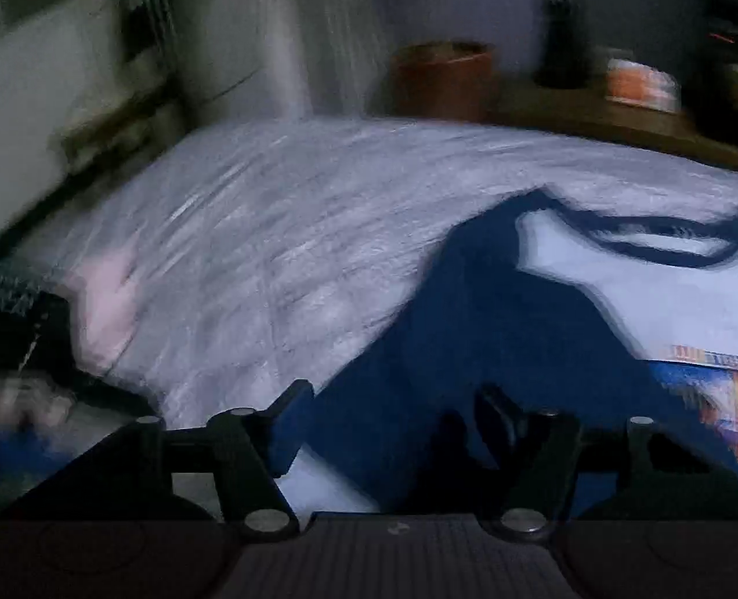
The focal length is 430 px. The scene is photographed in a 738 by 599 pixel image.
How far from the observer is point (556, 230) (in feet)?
0.86

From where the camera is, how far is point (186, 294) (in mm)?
296

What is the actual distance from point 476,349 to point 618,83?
2.811 ft

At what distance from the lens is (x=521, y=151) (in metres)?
0.35

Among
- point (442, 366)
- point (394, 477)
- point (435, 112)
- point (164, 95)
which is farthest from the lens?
point (164, 95)

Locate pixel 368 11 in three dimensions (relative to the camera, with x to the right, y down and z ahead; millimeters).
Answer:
(-11, -700, 898)

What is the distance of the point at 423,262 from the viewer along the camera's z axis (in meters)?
0.27

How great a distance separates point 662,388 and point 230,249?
30.2 cm

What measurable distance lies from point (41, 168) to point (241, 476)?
226.9cm

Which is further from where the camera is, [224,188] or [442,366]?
[224,188]

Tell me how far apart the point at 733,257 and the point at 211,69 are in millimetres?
1211

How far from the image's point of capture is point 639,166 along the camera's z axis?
30.8cm

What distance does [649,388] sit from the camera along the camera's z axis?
16.6 centimetres

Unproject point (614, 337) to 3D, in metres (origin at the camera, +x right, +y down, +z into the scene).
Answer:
(0.117, 0.019, 0.186)

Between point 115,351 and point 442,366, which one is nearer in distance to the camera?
point 442,366

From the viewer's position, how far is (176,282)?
310 mm

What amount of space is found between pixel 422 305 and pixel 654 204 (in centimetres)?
19.9

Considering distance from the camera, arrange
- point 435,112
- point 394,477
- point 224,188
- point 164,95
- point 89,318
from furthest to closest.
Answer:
point 164,95 → point 435,112 → point 224,188 → point 89,318 → point 394,477

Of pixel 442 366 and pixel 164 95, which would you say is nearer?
pixel 442 366

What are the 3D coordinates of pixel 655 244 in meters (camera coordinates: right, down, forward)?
(0.183, -0.035, 0.235)

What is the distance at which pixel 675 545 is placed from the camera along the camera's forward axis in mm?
42

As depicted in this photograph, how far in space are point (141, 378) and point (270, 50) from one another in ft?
3.07

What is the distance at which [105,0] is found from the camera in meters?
1.25
